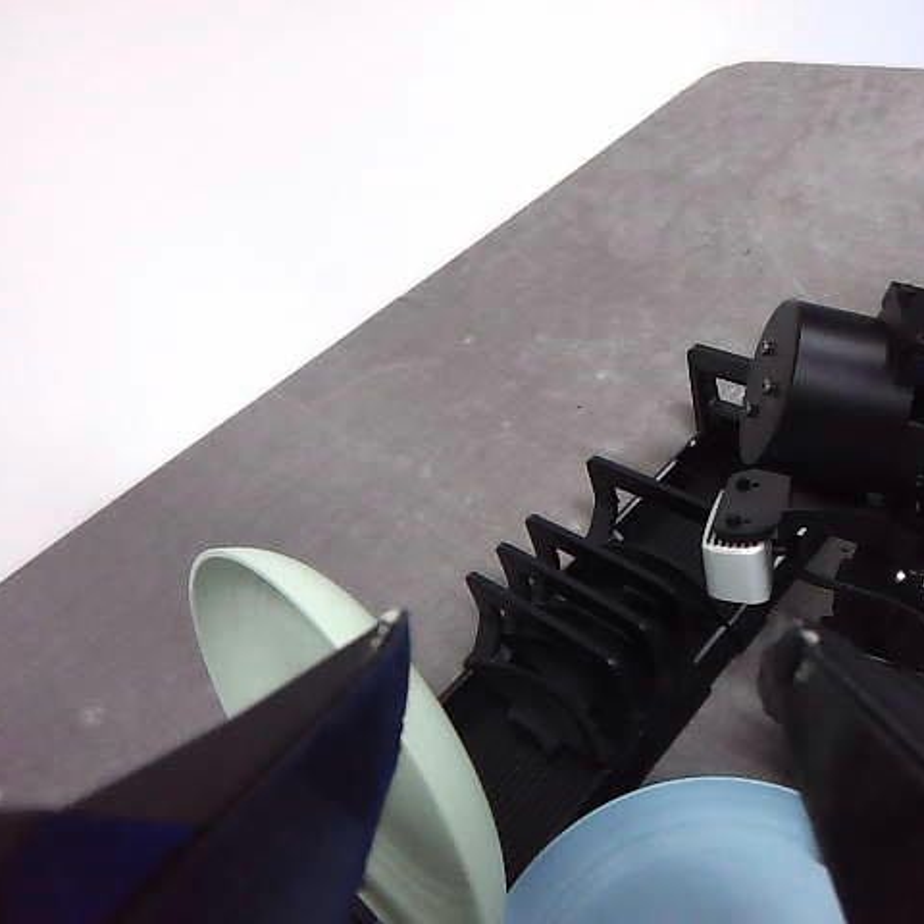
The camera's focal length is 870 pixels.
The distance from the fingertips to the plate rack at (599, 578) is 30.9 cm.
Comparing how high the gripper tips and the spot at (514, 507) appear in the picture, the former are lower.
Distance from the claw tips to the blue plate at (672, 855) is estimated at 30.2 cm.
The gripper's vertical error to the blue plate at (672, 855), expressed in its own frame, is 23.0 cm down.
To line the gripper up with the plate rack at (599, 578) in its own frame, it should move 0.4 cm right and 13.7 cm down.
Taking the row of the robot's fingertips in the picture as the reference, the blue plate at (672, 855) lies below it.
